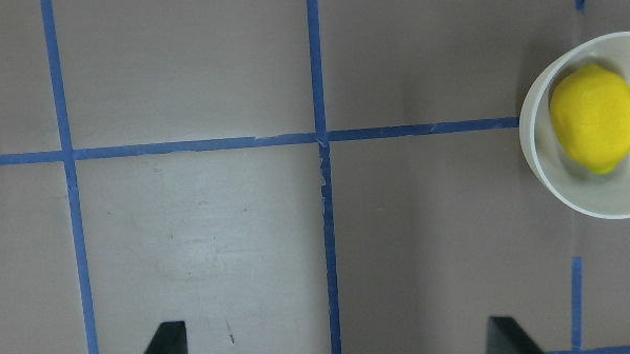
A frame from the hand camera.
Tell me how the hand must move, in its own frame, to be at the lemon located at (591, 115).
right 0.229 meters, up 0.061 meters and forward 0.252 meters
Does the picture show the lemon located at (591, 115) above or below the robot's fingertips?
above
